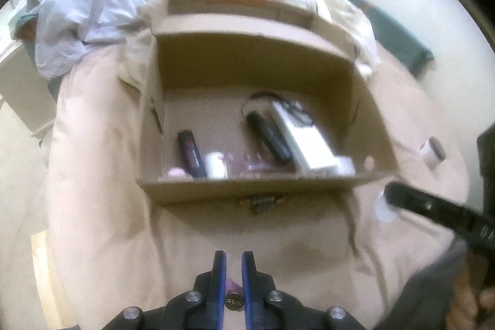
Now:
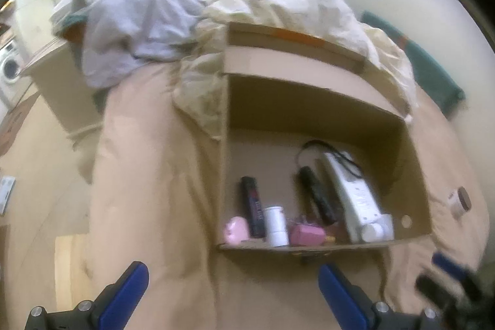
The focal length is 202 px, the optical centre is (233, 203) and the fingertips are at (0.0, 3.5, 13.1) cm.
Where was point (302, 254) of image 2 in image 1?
[250, 202]
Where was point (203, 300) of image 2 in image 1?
[149, 259]
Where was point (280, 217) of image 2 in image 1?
[220, 162]
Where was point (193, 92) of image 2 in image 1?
[135, 62]
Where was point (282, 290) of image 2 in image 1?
[233, 243]
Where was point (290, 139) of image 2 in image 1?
[235, 92]
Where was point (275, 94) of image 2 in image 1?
[207, 47]
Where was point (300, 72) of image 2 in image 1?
[235, 25]
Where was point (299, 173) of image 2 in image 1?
[245, 121]
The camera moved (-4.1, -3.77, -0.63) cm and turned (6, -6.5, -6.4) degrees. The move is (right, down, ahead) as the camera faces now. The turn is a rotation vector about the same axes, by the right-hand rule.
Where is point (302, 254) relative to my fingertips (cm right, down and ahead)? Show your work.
Same point in image 1: (250, 202)
Lens distortion: too large to triangulate
Estimated depth ≈ 23.8 cm
Right of the camera ≈ 8.7 cm
Down from the camera ≈ 6.4 cm
From the fingertips = (right, down, depth) - fingertips = (8.7, 6.4, 23.8) - (0.0, 3.5, 13.1) = (8.7, 2.9, 10.7) cm
Would the fingertips close on that exact spot? no
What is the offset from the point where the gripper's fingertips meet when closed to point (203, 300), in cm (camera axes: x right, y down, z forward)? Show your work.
Same point in image 1: (149, 259)
Lens distortion: too large to triangulate
Estimated depth ≈ 20.8 cm
Right of the camera ≈ -3.4 cm
Down from the camera ≈ 11.0 cm
From the fingertips = (right, down, depth) - fingertips = (-3.4, 11.0, 20.8) - (0.0, 3.5, 13.1) = (-3.4, 7.5, 7.7) cm
Would the fingertips close on that exact spot? no
